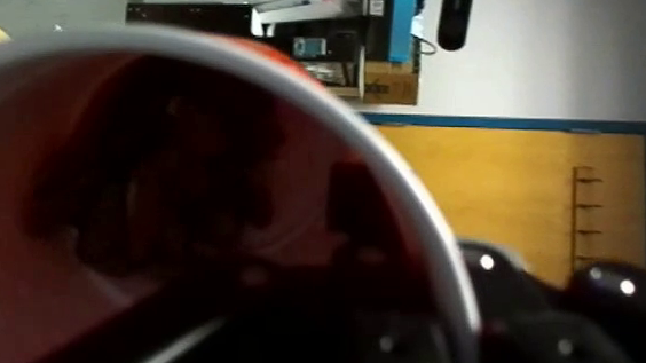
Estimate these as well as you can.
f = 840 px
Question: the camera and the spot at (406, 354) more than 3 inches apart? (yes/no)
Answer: yes

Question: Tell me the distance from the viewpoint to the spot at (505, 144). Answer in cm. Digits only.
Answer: 249.4

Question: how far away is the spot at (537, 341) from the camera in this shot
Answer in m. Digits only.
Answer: 0.106

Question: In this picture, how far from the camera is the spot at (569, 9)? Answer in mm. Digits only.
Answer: 3332

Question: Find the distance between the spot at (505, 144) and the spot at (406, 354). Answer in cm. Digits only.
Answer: 244.9

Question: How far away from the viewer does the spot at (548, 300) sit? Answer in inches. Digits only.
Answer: 5.0

